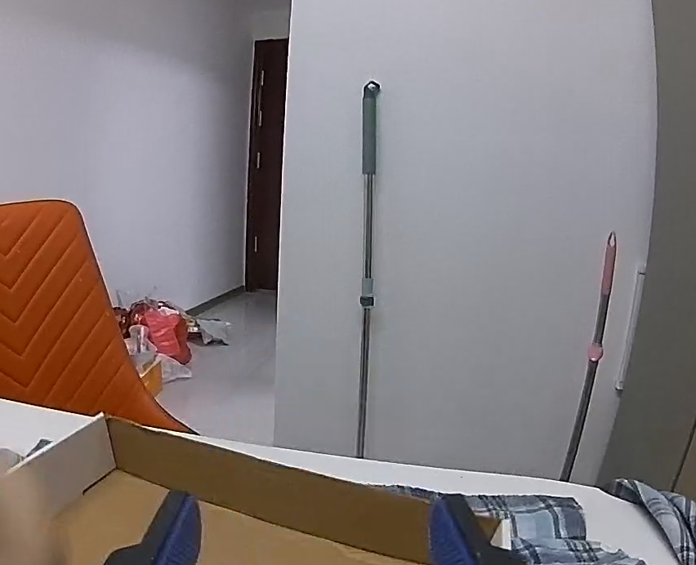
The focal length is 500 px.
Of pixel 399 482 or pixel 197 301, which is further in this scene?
pixel 197 301

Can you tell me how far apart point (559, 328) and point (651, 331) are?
0.817 feet

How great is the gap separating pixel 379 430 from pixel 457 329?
36.1cm

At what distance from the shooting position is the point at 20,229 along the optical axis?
75.3cm

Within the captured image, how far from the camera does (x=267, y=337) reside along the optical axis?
306.0 centimetres

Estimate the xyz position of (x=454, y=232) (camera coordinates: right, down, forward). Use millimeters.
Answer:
(265, -130, 1235)

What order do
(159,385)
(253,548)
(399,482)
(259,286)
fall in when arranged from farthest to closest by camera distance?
(259,286)
(159,385)
(399,482)
(253,548)

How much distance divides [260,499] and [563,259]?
1115 mm

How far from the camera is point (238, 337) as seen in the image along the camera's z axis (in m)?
3.021

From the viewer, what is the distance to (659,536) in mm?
259

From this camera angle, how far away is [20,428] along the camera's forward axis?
329 mm

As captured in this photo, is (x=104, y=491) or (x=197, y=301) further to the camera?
(x=197, y=301)

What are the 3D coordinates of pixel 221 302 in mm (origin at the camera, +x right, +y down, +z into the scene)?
(-974, 143, 3815)

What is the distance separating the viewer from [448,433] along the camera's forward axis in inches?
51.59

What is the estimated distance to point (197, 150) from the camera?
329.3 cm

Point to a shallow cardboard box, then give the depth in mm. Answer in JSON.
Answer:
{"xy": [278, 473], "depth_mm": 243}

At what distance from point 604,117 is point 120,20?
7.805 feet

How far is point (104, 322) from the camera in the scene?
0.851 metres
